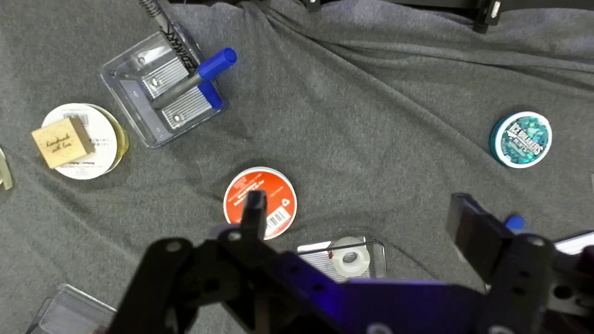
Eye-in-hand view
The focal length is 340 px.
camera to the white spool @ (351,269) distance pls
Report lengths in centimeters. 50.3cm
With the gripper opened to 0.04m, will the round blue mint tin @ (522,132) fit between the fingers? nope
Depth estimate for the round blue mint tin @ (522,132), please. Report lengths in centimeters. 47.7cm
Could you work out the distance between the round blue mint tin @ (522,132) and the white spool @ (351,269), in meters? 0.310m
